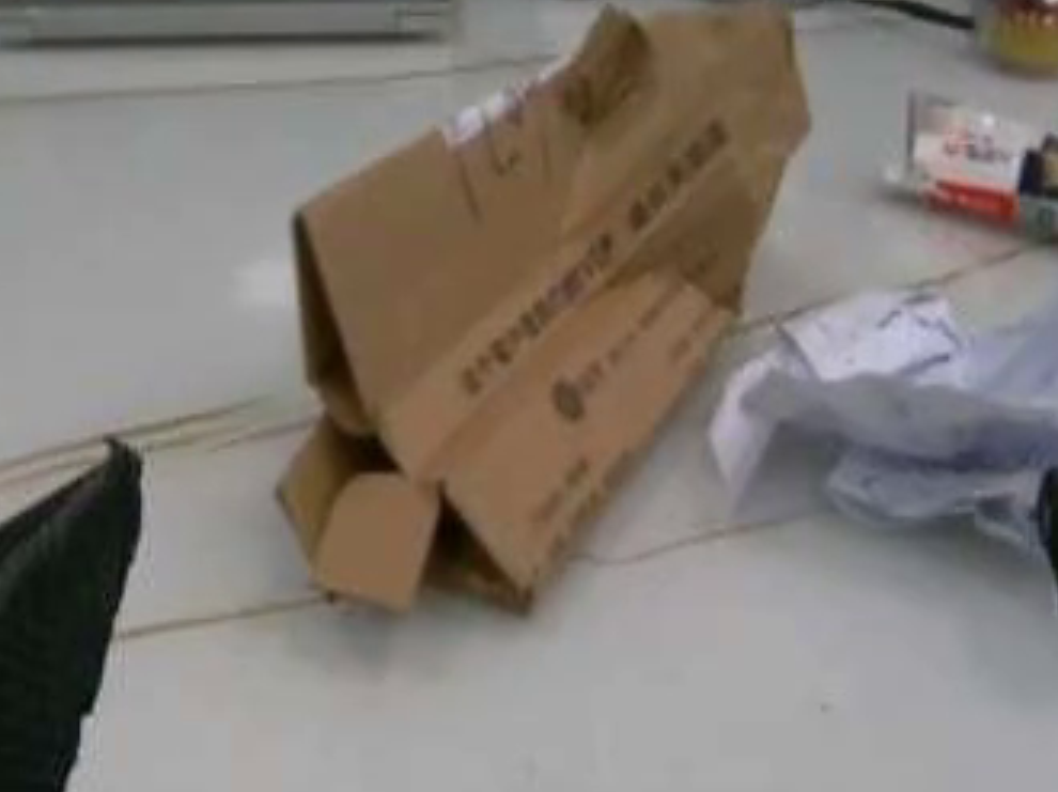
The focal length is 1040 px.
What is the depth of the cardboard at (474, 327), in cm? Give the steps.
Actual size ≈ 21.3 cm
Edge pixels: (309, 558), (700, 14)
Size in the image = √((700 − 309)² + (558 − 14)²) = 670 px
Depth = focal length × actual size ÷ size in the image = 1040 × 21.3 ÷ 670 = 33.1 cm
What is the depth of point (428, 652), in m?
0.304
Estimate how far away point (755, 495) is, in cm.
35.4
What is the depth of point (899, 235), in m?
0.485
